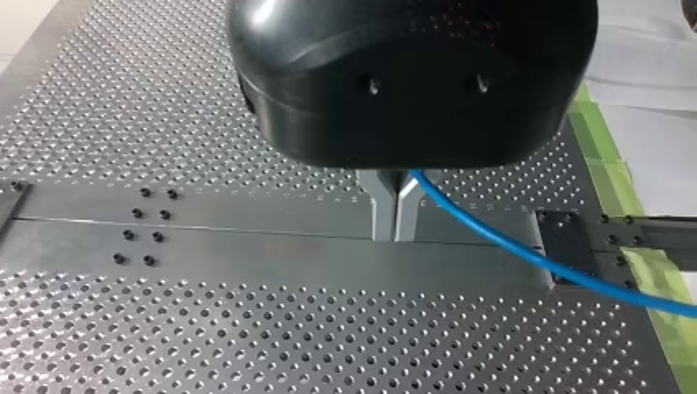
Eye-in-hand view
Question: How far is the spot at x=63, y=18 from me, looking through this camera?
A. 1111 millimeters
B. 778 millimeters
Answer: B. 778 millimeters

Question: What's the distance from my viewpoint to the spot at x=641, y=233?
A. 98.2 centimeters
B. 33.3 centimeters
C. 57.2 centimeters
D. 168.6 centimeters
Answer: C. 57.2 centimeters

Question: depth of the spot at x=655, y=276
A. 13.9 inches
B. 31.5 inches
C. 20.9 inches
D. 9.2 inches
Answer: C. 20.9 inches

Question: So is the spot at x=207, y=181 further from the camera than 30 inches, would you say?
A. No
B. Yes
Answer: A. No

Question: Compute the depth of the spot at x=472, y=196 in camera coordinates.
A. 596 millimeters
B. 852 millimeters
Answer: A. 596 millimeters

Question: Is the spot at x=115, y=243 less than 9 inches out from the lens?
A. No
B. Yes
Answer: A. No

